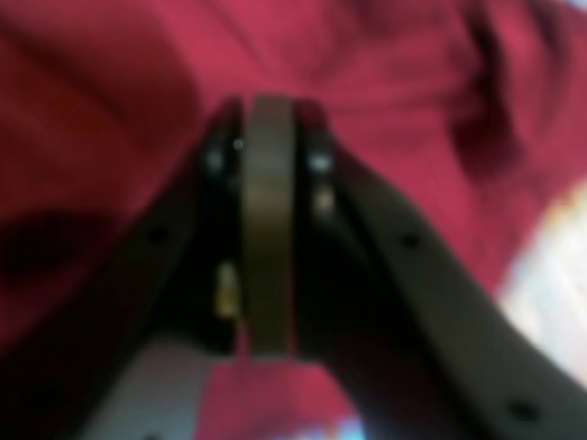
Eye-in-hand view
The depth of the surface at (484, 1) is 0.19 metres.
The straight-line distance between the surface at (175, 246) and the surface at (287, 63) is 0.10 metres.
Measured from the camera, the surface at (341, 98) is 0.17 metres away.
From the camera's viewpoint, the closer of the surface at (579, 211) and the surface at (175, 246) is the surface at (175, 246).
Weighing the surface at (21, 79) against the surface at (295, 163) for camera distance, the nearer is the surface at (295, 163).
Looking through the camera, the surface at (287, 63) is about 0.17 metres away.
